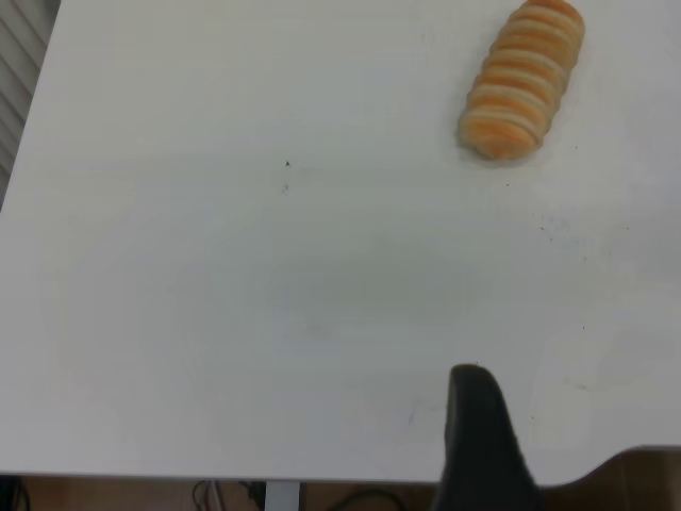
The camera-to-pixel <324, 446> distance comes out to 38.8 cm.
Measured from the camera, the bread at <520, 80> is 44.8 cm away.
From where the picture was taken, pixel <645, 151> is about 47.2 cm away.
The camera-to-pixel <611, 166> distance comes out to 46.9 cm.
